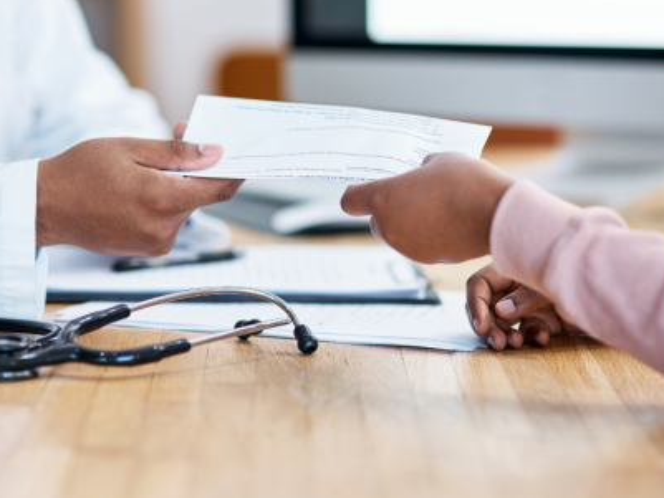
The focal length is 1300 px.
What depth would a depth sensor at the camera report for the white sleeve cuff located at (20,244)? Round it. Tell me briefly. Answer: Estimated at 1.0 meters.
So how far away from us is point (621,148) in this picture? Round it. Tell me briefly. Answer: 1.6 meters.
Tell me if the monitor stand located at (611,166) is farther away than the pink knit cuff located at (529,232). Answer: Yes.
The stethoscope tubing located at (42,346) and point (428,73): which is further from the camera? Answer in a sentence. Answer: Point (428,73) is farther.
Are the camera and point (442,174) less than 2 meters apart? Answer: Yes.
Report the depth value at point (596,50). Round it. Answer in a sentence. Answer: Its depth is about 1.4 meters.
